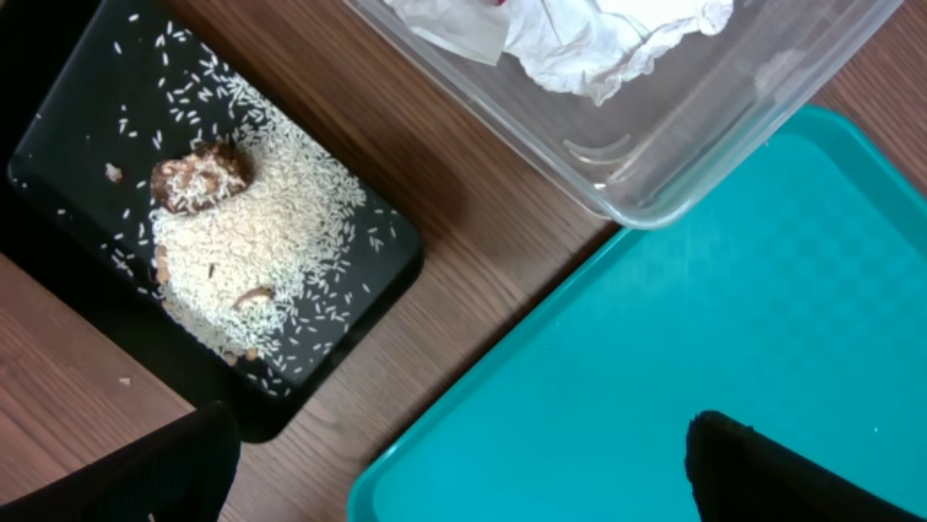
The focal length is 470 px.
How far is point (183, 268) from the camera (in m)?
0.320
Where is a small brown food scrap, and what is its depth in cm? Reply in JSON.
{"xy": [197, 180], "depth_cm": 28.4}
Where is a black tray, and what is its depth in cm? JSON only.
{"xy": [63, 128], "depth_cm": 31.1}
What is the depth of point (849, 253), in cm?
28.7
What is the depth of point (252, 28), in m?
0.293
